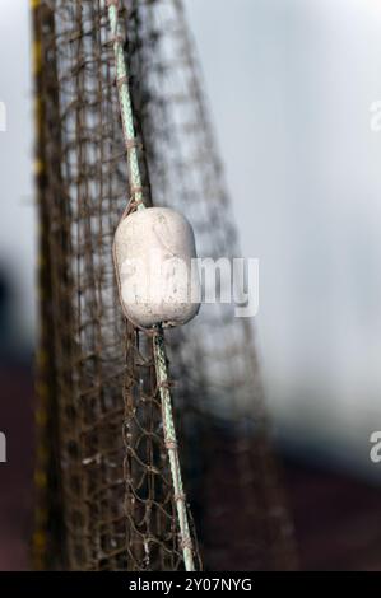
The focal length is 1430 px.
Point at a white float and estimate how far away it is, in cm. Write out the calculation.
Position in the image: (157, 267)
Opposite edges: (148, 208), (165, 326)
Span in the image = √((165 − 148)² + (326 − 208)²) = 119 px
Actual span ≈ 9.3 cm
Distance from the camera = focal length × actual span / span in the image = 1430 × 9.3 / 119 = 111.8 cm
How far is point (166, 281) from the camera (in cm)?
110.9
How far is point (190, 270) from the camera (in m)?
1.121
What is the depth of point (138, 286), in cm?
111.5
